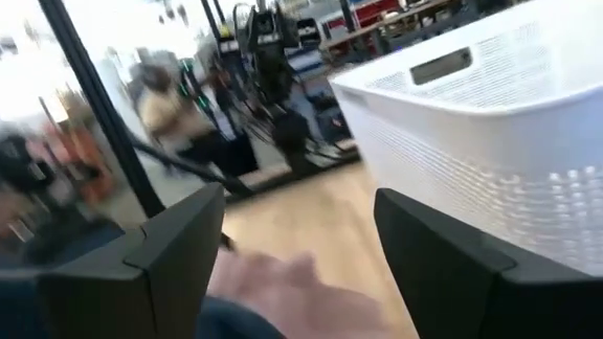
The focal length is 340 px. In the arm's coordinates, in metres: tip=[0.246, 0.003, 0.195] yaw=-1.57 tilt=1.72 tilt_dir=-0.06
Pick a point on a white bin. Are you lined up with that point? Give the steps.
White bin: at (499, 119)
Where the gripper would land if lowered vertically: below the image
Gap right in the image ~ 0.073 m
Gap up in the image ~ 0.009 m
Image right, in the arm's axes = (cos(yaw), sin(yaw)) = (cos(-1.57), sin(-1.57)) = (0.001, -1.000)
Image up, in the arm's axes = (-sin(yaw), cos(yaw)) = (1.000, 0.001)
Move = gap right * image right + gap up * image up = 0.073 * (0.001, -1.000) + 0.009 * (1.000, 0.001) = (0.009, -0.073) m
Target = tip + move = (0.246, 0.003) + (0.009, -0.073) = (0.255, -0.070) m
Length of the move = sqrt(0.009**2 + (-0.073)**2) = 0.074 m
Lined up (within 0.02 m)? 0.074 >= 0.02, so no
